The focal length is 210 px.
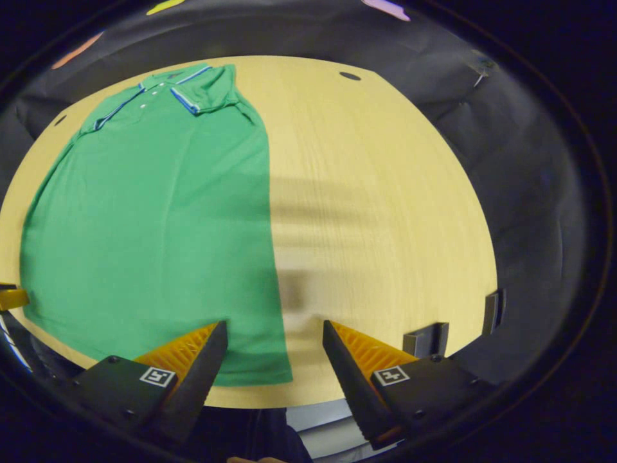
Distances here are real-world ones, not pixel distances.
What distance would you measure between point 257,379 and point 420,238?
8.69 inches

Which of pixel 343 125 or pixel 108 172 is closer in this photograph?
pixel 108 172

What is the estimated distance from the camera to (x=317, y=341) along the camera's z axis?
5.71 inches

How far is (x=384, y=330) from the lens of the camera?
0.160 metres

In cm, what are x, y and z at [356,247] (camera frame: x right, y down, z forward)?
(4.3, 1.6, 18.0)

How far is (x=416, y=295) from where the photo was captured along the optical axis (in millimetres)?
179

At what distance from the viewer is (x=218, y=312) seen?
135 millimetres

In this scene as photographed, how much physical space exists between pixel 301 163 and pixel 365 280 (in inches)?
5.55

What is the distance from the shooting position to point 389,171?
0.748 feet

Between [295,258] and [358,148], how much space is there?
0.173m

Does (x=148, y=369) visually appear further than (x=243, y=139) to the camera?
No

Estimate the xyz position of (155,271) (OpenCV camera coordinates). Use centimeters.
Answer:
(-12.4, 3.7, 13.1)

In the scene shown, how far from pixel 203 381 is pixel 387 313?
0.524ft

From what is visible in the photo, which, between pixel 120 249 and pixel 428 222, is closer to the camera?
pixel 120 249

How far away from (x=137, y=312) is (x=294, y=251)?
0.150 meters

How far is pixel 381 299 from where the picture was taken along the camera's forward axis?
16.9 cm

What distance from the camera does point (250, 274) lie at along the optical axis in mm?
152

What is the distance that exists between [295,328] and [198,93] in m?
0.369

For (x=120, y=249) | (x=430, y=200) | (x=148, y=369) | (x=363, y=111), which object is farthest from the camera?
(x=363, y=111)

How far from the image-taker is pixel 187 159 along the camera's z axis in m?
0.175

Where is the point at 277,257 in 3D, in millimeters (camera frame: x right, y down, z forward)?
(-24, 23, 161)

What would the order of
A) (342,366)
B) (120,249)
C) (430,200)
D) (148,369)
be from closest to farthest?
1. (148,369)
2. (342,366)
3. (120,249)
4. (430,200)

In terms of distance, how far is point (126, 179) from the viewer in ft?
0.487
